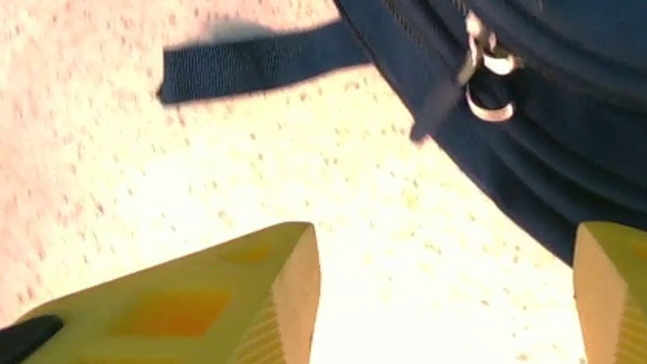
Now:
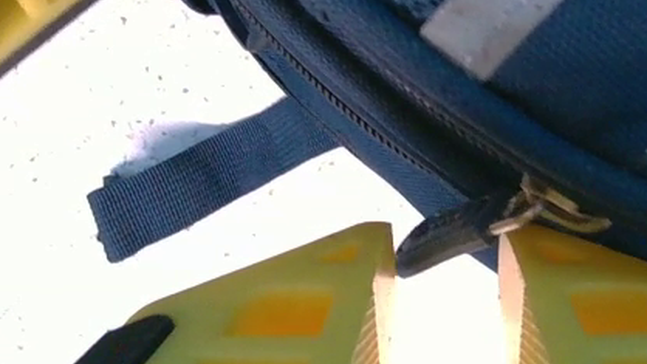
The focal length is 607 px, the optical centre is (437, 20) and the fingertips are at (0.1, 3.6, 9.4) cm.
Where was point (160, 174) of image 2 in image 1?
[221, 55]
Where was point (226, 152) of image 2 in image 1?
[277, 53]
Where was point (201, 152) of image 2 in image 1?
[258, 47]
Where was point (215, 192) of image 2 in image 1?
[259, 82]
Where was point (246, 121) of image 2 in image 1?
[299, 34]
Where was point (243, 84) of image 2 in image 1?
[306, 7]
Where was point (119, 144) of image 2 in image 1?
[196, 29]
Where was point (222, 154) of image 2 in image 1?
[273, 53]
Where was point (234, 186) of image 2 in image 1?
[274, 78]
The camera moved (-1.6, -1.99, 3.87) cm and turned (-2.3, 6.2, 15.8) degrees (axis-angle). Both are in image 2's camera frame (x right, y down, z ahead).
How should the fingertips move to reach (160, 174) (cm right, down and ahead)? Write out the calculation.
Same point in image 1: (221, 55)
Lens distortion: small
With the camera's turn undone = (221, 55) rotated by (2.3, -6.2, -15.8) degrees = (161, 101)
Shift in y = 101 - 174 = -73 px
Pixels from centre = 101 - 20 = 81 px
Depth = (focal length * move down - pixels from centre * move ahead) / shift = (607 * (-1.99) - 81 * 3.87) / (-73) = (-1207.93 - 313.47) / (-73) = -1521.4 / (-73) = 20.8 cm
Right of the camera = (x - centre x) * depth / focal length = (160 - 437) * 20.8 / 607 = -9.5 cm
Down from the camera = (y - centre y) * depth / focal length = (174 - 20) * 20.8 / 607 = 5.3 cm
Offset = (right, down, depth) - fingertips = (-9.5, 5.3, 20.8) - (0.1, 3.6, 9.4) = (-9.6, 1.7, 11.4) cm
Would the fingertips close on that exact spot? no
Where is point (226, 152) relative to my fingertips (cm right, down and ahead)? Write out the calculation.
Same point in image 1: (277, 53)
Lens distortion: small
With the camera's turn undone = (277, 53) rotated by (2.3, -6.2, -15.8) degrees = (218, 82)
Shift in y = 82 - 152 = -70 px
Pixels from centre = 82 - 20 = 62 px
Depth = (focal length * move down - pixels from centre * move ahead) / shift = (607 * (-1.99) - 62 * 3.87) / (-70) = (-1207.93 - 239.94) / (-70) = -1447.87 / (-70) = 20.7 cm
Right of the camera = (x - centre x) * depth / focal length = (226 - 437) * 20.7 / 607 = -7.2 cm
Down from the camera = (y - centre y) * depth / focal length = (152 - 20) * 20.7 / 607 = 4.5 cm
Offset = (right, down, depth) - fingertips = (-7.2, 4.5, 20.7) - (0.1, 3.6, 9.4) = (-7.3, 0.9, 11.3) cm
Would the fingertips close on that exact spot? no
